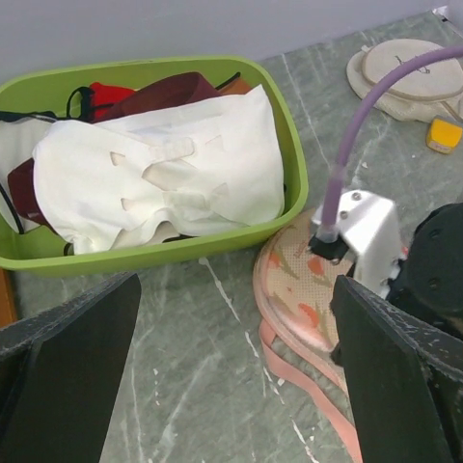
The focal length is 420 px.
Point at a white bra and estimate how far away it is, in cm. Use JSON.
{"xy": [167, 173], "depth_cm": 44.7}
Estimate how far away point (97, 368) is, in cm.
11.2
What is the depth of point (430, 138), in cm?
59.3
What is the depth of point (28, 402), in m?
0.077
